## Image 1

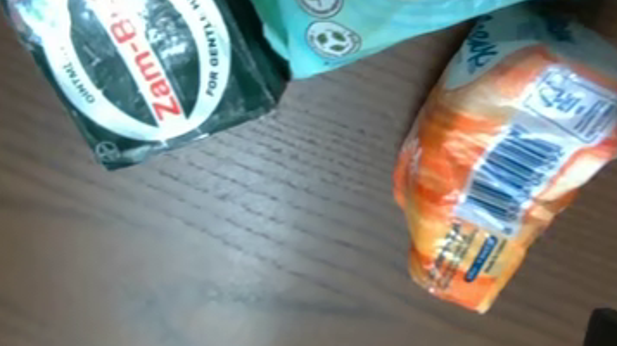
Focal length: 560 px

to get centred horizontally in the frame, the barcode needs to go left.
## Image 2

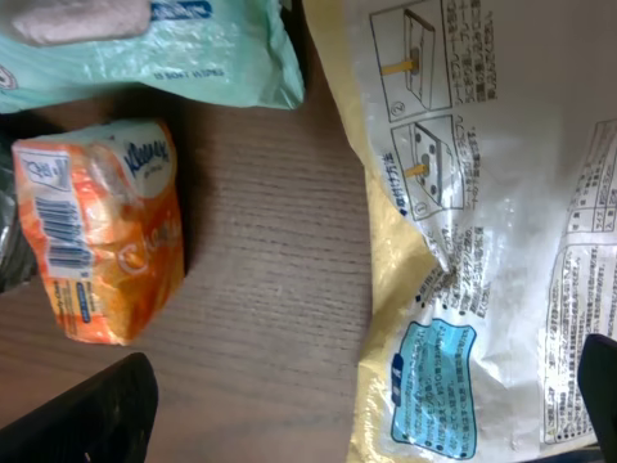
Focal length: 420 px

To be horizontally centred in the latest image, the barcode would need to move right.
